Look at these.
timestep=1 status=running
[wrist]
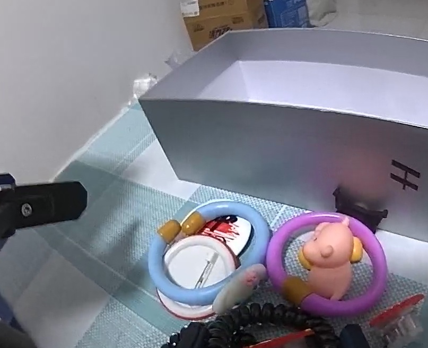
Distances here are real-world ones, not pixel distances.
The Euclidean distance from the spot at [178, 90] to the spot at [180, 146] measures 3.9 centimetres.
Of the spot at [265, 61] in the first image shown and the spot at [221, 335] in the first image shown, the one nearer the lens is the spot at [221, 335] in the first image shown.
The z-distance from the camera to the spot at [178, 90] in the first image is 20.2 centimetres.
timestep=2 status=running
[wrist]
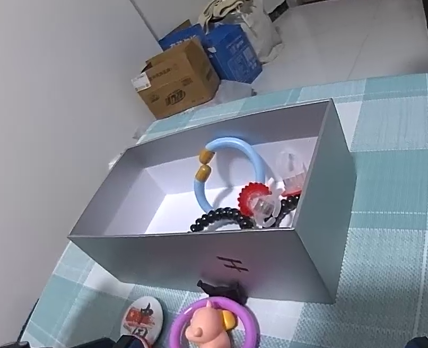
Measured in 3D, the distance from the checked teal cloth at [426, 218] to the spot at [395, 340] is 7.5 centimetres.
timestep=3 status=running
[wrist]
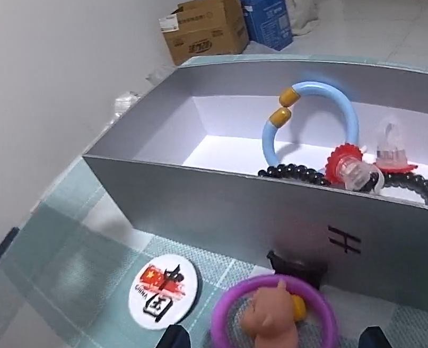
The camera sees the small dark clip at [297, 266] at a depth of 13.1 centimetres.
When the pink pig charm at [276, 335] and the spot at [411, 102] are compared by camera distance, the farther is the spot at [411, 102].
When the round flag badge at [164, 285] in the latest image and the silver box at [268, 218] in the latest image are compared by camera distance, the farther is the round flag badge.
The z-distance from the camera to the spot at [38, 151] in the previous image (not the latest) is 102.4 centimetres.
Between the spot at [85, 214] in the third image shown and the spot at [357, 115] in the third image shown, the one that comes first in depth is the spot at [357, 115] in the third image shown.
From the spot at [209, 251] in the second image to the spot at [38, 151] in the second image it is 107.3 centimetres.
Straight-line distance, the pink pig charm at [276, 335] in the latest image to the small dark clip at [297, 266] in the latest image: 3.2 centimetres.
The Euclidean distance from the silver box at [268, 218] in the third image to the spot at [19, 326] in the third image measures 19.1 centimetres.
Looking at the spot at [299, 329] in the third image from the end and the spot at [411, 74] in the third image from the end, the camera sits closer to the spot at [299, 329] in the third image from the end.
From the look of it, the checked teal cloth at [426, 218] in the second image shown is 15.5 centimetres from the camera.
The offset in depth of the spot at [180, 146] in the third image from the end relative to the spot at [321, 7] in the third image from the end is -123.8 centimetres.
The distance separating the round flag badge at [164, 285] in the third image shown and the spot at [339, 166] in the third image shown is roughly 10.8 centimetres.
